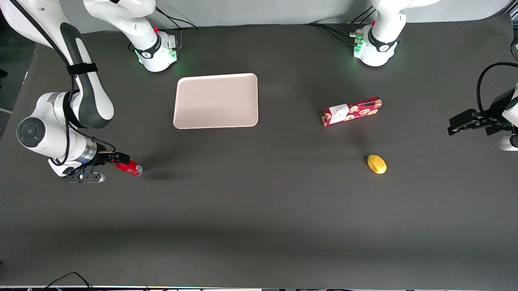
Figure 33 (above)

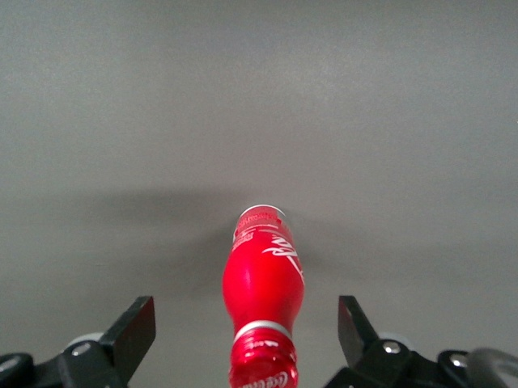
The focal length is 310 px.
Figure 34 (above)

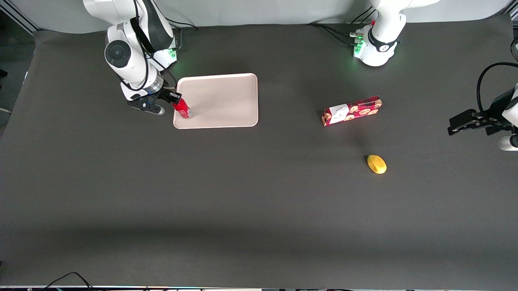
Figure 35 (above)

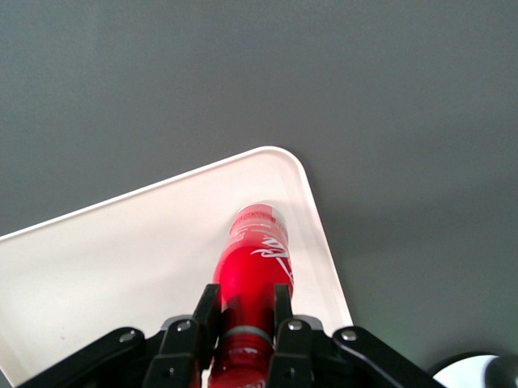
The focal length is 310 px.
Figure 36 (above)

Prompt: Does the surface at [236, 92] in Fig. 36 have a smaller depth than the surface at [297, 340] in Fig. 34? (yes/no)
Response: yes

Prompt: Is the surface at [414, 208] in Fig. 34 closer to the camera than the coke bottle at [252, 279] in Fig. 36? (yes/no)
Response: no

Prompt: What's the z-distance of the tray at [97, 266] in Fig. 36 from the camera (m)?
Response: roughly 0.310 metres

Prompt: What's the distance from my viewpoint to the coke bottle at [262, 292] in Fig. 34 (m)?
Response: roughly 0.147 metres

